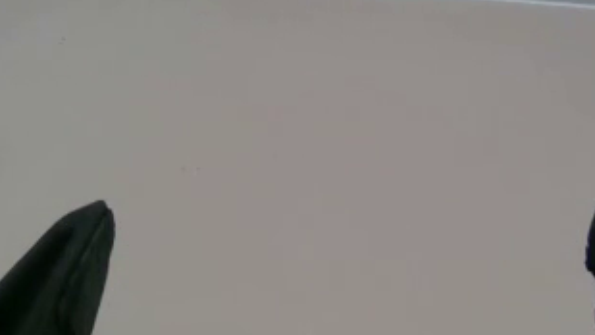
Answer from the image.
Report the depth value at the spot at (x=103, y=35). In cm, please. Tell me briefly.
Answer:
Looking through the camera, the spot at (x=103, y=35) is about 59.6 cm away.
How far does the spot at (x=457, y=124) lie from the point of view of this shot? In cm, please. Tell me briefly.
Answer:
Looking through the camera, the spot at (x=457, y=124) is about 48.3 cm away.
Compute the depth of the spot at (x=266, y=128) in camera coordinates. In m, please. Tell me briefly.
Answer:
Measured from the camera, the spot at (x=266, y=128) is 0.482 m away.
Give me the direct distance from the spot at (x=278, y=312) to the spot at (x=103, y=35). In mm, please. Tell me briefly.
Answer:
Going straight from the spot at (x=278, y=312) to the spot at (x=103, y=35) covers 360 mm.
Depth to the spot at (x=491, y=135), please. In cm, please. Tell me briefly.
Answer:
From the lens, the spot at (x=491, y=135) is about 47.3 cm away.
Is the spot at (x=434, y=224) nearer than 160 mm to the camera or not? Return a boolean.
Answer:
false
